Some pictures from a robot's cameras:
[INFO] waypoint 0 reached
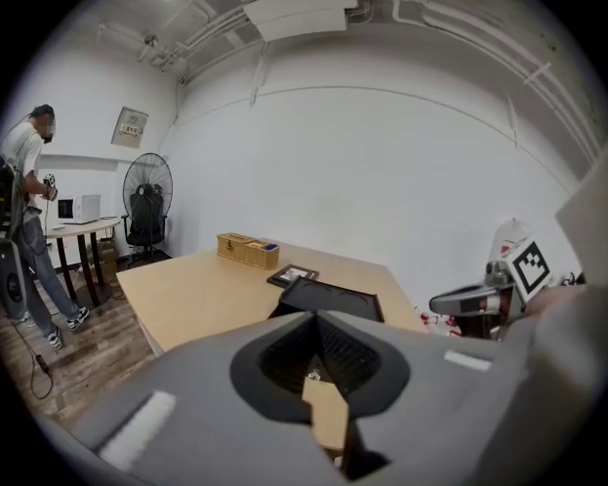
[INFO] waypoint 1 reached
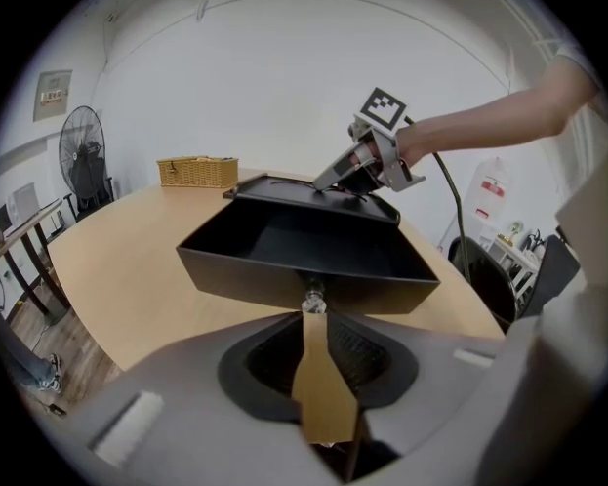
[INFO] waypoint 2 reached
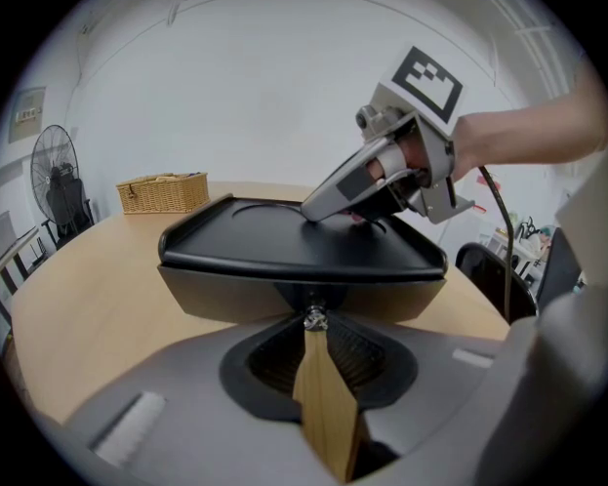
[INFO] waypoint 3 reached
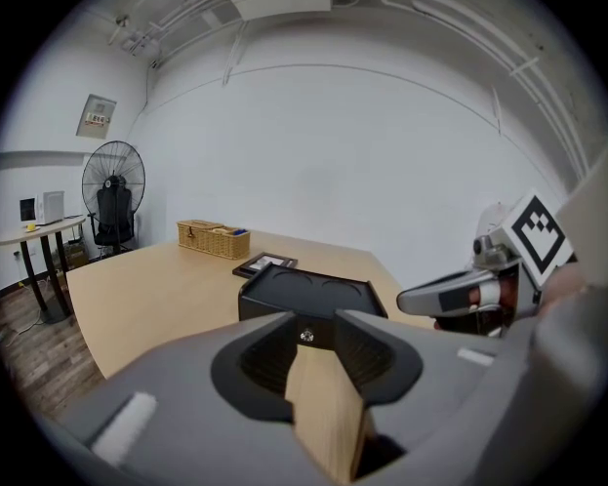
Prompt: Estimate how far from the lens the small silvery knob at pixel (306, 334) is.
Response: about 0.211 m

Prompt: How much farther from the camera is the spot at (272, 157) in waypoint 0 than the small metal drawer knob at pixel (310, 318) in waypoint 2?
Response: 1.003 m

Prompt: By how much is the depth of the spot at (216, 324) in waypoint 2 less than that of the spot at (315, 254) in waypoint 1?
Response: 0.074 m

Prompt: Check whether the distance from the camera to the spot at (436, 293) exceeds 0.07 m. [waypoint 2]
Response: yes

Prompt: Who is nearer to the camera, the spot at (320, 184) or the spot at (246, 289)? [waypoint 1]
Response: the spot at (246, 289)

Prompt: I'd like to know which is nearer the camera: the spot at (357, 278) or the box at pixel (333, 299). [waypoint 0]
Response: the box at pixel (333, 299)

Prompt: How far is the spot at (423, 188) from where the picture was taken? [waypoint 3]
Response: about 0.777 m

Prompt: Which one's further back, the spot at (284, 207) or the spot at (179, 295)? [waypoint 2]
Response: the spot at (284, 207)

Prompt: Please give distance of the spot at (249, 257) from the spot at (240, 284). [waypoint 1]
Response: about 0.067 m

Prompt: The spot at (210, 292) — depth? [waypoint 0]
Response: about 0.395 m

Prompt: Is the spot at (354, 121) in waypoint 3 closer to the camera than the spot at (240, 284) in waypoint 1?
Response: no

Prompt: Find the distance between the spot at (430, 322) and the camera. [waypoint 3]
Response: about 0.281 m

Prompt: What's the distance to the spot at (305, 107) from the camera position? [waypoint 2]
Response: about 0.592 m

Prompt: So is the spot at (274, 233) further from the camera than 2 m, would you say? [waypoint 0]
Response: no

